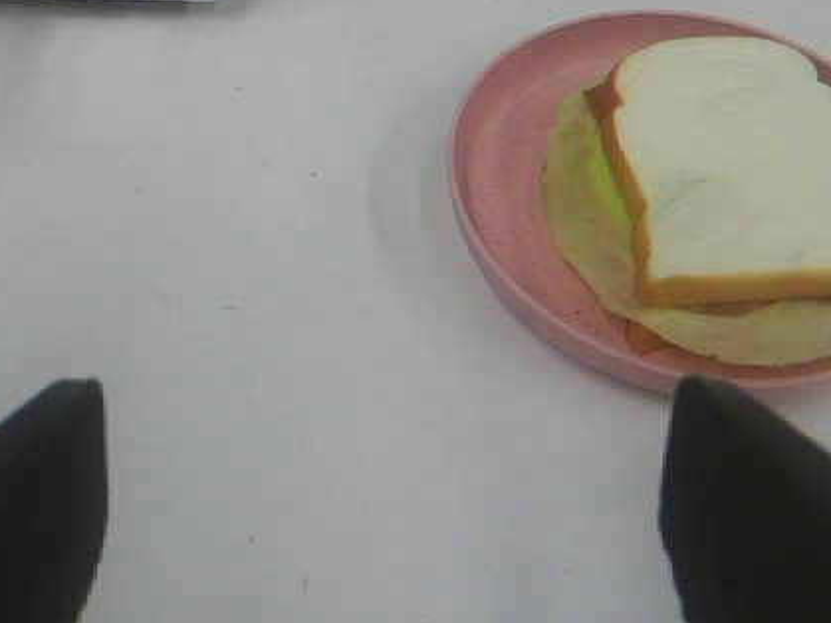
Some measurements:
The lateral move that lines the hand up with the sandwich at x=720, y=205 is 0.14 metres right.
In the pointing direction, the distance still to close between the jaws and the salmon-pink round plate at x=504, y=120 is 0.35 metres.
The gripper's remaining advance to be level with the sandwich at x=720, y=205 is 0.26 metres.
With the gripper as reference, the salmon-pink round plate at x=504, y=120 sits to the right.
